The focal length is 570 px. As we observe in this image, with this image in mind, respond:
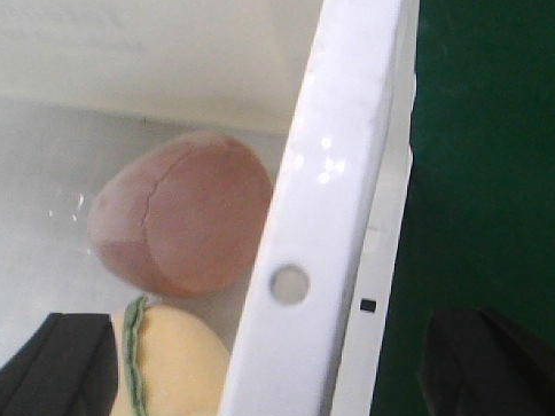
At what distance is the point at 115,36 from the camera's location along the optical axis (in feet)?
0.932

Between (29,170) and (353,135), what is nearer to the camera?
(353,135)

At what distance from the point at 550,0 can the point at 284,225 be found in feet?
1.157

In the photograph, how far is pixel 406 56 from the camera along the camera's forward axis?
20.1cm

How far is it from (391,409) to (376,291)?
0.059m

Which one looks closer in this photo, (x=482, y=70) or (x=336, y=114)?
(x=336, y=114)

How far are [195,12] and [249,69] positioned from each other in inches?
1.94

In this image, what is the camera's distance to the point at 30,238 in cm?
35.4

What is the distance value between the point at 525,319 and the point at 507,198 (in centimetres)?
6.9

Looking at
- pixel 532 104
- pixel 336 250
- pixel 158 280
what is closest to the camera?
pixel 336 250

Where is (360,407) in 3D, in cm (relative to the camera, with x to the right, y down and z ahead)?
(4.0, 9.6, 27.4)

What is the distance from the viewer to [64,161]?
14.61 inches

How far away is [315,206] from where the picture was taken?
0.322ft

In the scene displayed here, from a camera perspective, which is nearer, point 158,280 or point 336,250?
point 336,250

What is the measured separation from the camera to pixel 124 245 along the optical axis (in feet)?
0.876

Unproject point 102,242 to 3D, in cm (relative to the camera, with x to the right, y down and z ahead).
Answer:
(-8.5, 1.7, 27.6)

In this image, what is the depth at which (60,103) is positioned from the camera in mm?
386

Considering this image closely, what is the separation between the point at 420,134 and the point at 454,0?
0.101 meters

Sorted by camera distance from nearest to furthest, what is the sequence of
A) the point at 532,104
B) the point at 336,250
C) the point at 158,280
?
the point at 336,250
the point at 158,280
the point at 532,104

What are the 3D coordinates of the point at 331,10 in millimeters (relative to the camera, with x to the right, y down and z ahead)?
(11, -40, 114)

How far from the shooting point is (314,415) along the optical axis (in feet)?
0.281

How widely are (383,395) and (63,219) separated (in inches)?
8.56

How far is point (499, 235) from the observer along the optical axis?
0.325 metres
